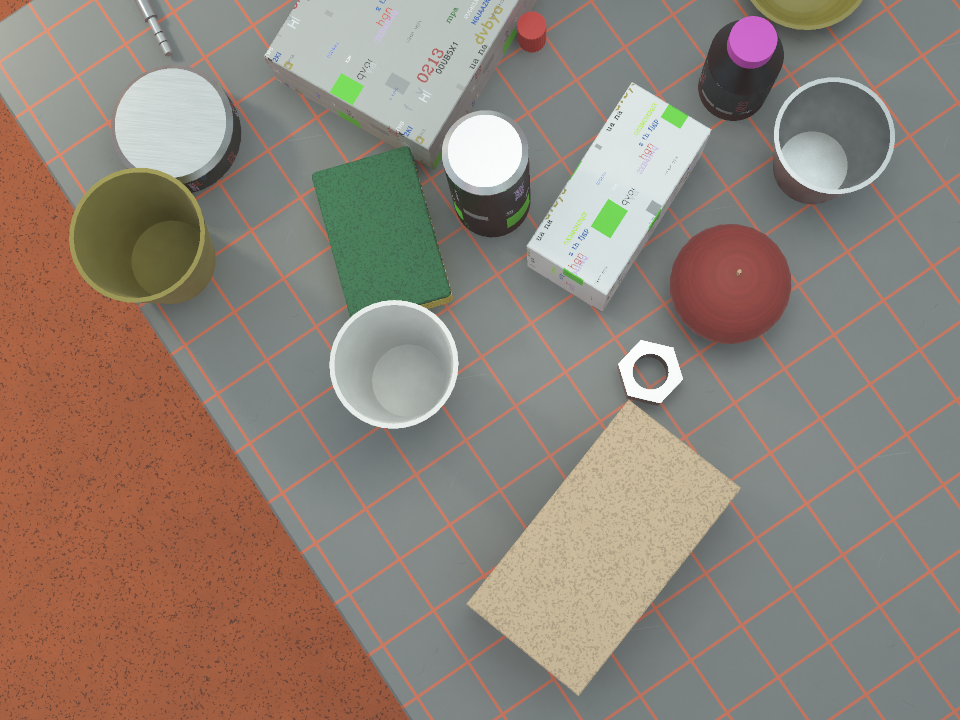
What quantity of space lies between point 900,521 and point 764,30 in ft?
1.11

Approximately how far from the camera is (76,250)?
3.039 ft

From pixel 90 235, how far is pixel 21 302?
2.449ft

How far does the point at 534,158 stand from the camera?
39.73 inches

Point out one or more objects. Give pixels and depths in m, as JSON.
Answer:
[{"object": "cap", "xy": [531, 32], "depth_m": 0.992}, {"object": "box", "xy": [603, 547], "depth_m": 0.890}]

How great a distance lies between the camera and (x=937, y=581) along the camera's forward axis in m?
0.96

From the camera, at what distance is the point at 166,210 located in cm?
99.2

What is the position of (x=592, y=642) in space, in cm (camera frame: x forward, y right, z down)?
(88.3, 6.9, 17.3)

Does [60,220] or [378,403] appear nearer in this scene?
[378,403]

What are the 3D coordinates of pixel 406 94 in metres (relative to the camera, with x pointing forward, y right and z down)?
(0.962, -0.049, -0.177)

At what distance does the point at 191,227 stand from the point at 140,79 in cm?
10.6

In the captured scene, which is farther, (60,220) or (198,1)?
(60,220)

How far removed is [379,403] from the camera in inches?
38.89

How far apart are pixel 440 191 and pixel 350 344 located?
150 mm

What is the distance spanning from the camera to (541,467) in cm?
98.3

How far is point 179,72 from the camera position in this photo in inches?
39.03

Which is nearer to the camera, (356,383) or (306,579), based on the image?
(356,383)

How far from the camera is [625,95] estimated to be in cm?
93.7
